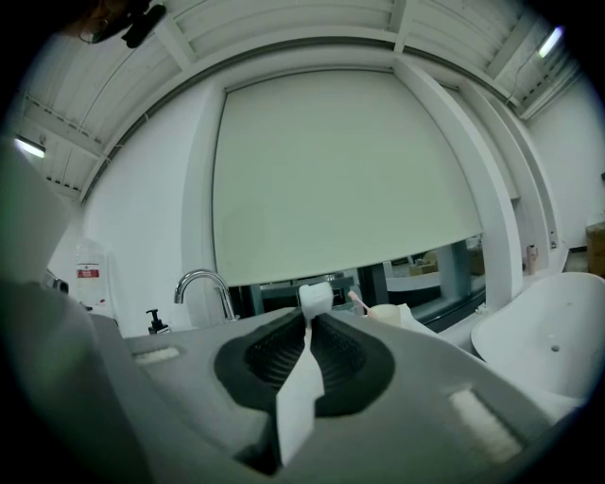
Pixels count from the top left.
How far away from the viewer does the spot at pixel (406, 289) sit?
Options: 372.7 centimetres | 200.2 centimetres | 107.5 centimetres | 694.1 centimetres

107.5 centimetres

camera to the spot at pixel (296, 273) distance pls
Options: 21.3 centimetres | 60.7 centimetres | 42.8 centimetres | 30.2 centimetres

60.7 centimetres

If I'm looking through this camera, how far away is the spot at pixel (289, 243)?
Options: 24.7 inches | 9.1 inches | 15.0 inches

24.7 inches

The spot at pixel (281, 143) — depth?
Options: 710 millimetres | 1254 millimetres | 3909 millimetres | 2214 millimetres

710 millimetres

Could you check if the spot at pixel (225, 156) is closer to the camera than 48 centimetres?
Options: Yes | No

No

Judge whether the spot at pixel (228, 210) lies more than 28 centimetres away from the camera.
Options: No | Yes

Yes

